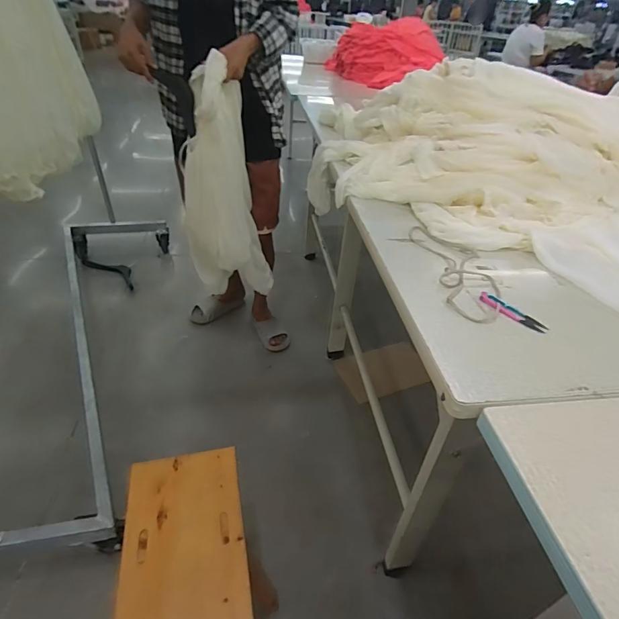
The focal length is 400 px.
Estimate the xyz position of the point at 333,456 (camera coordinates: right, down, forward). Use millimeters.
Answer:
(73, 452, 1226)

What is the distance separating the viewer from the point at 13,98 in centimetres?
67.5

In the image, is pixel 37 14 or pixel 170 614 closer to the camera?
pixel 170 614

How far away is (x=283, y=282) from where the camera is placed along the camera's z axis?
6.286 ft

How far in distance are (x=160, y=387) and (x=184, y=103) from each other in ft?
2.894

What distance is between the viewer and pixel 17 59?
700 mm

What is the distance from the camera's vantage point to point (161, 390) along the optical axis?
4.402 ft

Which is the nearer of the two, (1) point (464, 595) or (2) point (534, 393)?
(2) point (534, 393)

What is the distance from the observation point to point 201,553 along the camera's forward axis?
2.095 ft

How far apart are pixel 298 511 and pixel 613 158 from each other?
1126 mm

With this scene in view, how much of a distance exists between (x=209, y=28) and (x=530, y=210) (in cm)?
88.7

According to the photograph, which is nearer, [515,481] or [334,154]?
[515,481]

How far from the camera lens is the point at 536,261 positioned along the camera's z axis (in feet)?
2.327

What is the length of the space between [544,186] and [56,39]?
105.8 cm

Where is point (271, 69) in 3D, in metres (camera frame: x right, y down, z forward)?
(-0.114, -0.722, 1.203)

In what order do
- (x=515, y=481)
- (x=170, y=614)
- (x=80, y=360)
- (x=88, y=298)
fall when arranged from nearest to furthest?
(x=515, y=481)
(x=170, y=614)
(x=80, y=360)
(x=88, y=298)

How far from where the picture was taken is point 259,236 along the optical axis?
1.309 meters

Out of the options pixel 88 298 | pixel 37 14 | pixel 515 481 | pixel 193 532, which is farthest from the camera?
pixel 88 298

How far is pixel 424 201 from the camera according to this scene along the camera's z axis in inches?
34.08

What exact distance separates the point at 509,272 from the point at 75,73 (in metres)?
1.008

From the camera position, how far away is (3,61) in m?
0.661

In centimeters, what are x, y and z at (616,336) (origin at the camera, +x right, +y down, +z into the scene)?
(42.6, 3.8, 55.5)

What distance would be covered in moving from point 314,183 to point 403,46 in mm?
1213
